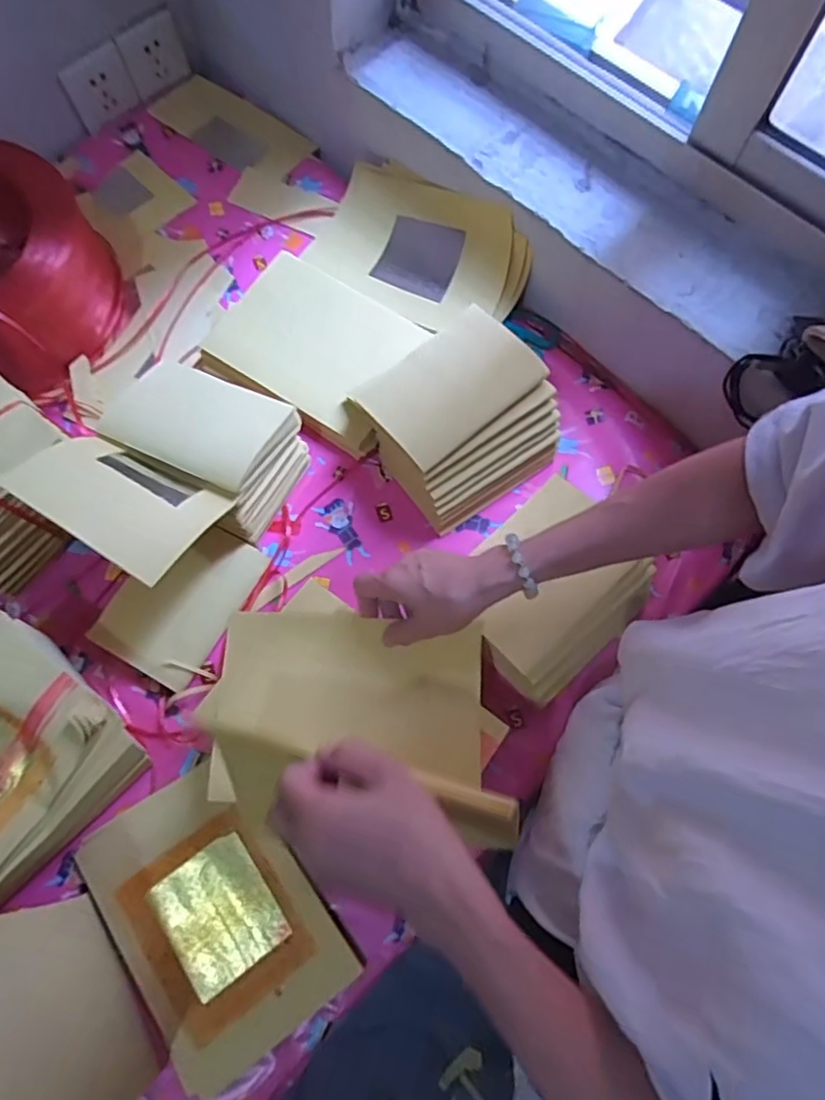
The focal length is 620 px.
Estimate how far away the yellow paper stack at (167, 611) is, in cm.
63.7
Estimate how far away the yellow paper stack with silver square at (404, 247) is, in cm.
73.1
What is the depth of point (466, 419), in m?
0.589
